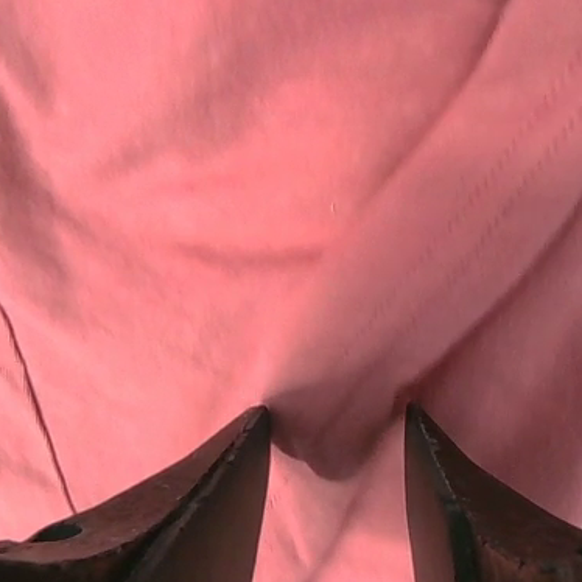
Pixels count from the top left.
Operator: How far do I need to slide sideways to line up with the cloth near column 237, row 162 in centimetres? A rough figure will do.
Robot: 2 centimeters to the left
Operator: Given the gripper's current pointing direction, how far ahead of the fingertips is the cloth near column 237, row 162 in centimetres? A rough figure will do.
Robot: 3 centimeters
